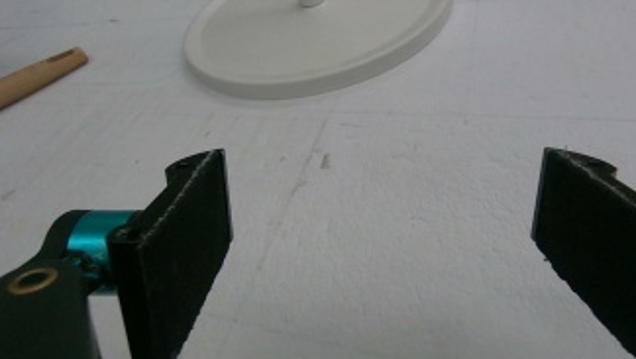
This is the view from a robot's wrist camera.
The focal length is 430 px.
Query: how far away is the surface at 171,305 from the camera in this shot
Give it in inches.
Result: 3.0
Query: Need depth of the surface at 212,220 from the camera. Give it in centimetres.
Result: 9.5
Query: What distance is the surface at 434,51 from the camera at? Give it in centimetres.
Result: 26.1
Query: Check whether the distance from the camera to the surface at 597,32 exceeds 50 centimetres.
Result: no
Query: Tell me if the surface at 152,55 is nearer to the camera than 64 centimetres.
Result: yes
